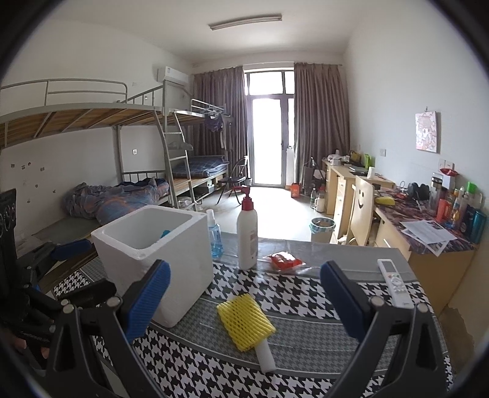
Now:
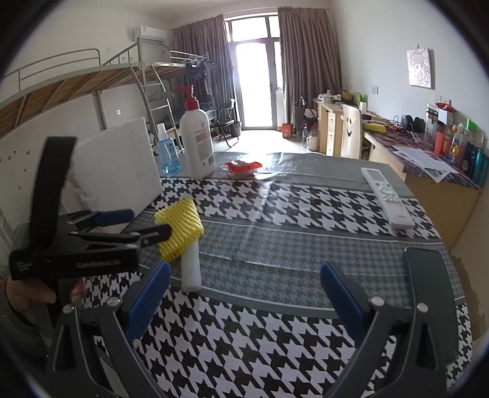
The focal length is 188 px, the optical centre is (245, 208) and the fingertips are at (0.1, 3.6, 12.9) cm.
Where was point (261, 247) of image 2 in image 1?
[311, 337]
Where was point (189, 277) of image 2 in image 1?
[265, 363]
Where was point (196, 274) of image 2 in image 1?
[271, 360]
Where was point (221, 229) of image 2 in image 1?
[279, 323]
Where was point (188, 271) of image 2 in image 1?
[264, 359]
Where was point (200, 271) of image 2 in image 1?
[272, 358]
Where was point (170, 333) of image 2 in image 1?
out of view
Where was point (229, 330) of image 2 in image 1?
[298, 392]
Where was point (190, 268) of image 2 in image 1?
[265, 356]
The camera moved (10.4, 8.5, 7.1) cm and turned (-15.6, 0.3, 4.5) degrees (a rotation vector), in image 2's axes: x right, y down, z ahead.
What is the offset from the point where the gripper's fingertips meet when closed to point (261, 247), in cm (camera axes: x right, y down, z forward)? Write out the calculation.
In image 1: (311, 337)
Lens distortion: too large to triangulate
Estimated depth ≈ 22.4 cm
Right of the camera = (x - centre x) · depth / focal length = (261 - 245) · 22.4 / 188 = 1.9 cm
Down from the camera = (y - centre y) · depth / focal length = (247 - 208) · 22.4 / 188 = 4.6 cm
From the fingertips = (right, down, depth) - fingertips = (1.9, 4.6, 22.4) - (0.1, 3.6, 12.9) = (1.8, 1.0, 9.5) cm
Between the fingers? no
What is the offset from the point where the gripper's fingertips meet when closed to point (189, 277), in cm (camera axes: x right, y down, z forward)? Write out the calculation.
In image 1: (265, 363)
Lens distortion: too large to triangulate
Estimated depth ≈ 18.5 cm
Right of the camera ≈ -6.0 cm
Down from the camera ≈ 7.3 cm
From the fingertips = (right, down, depth) - fingertips = (-6.0, 7.3, 18.5) - (0.1, 3.6, 12.9) = (-6.1, 3.7, 5.6) cm
Between the fingers? no
